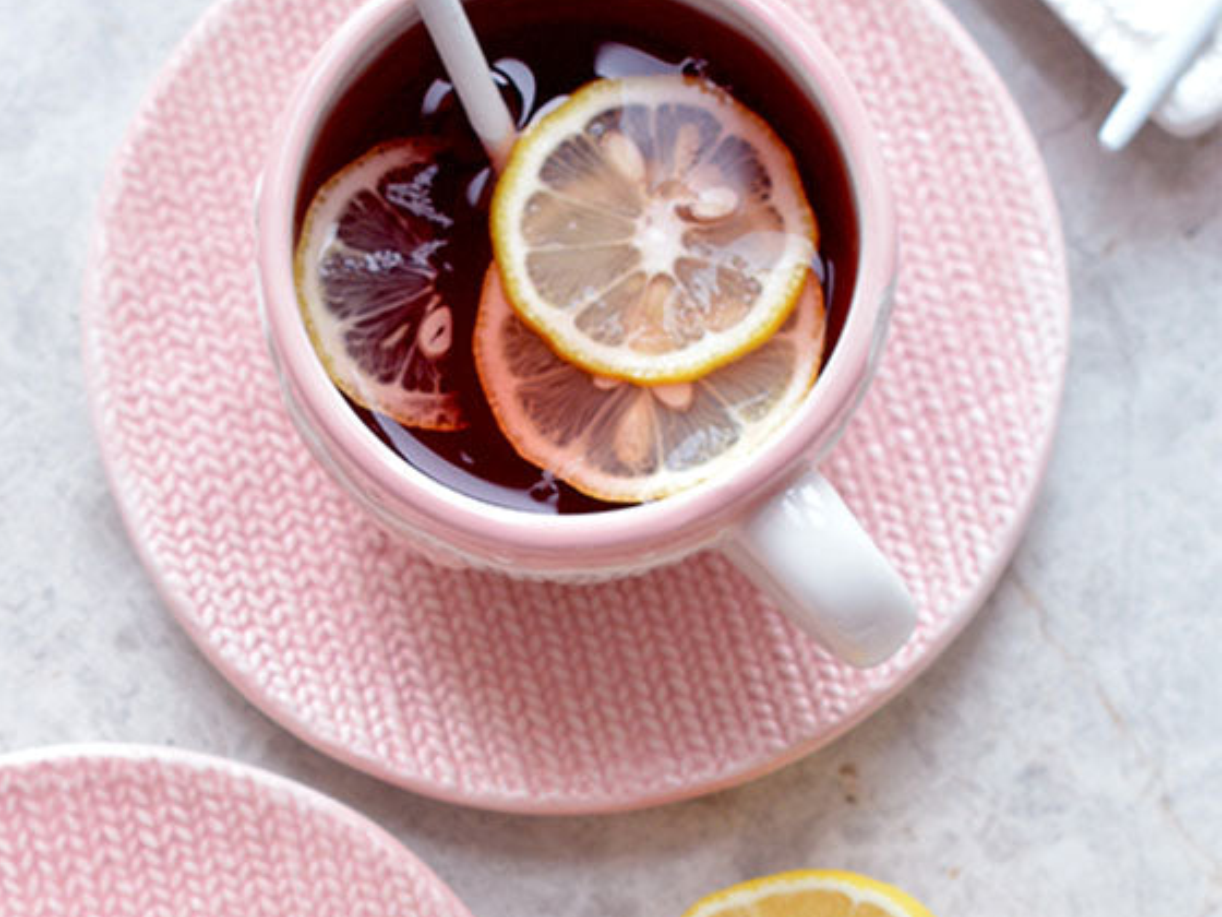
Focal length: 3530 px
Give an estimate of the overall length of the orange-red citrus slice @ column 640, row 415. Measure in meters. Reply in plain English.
Based on the photo, the length of the orange-red citrus slice @ column 640, row 415 is estimated at 0.049 m.
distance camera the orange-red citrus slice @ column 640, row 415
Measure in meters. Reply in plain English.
In camera coordinates, the orange-red citrus slice @ column 640, row 415 has a depth of 0.551 m.
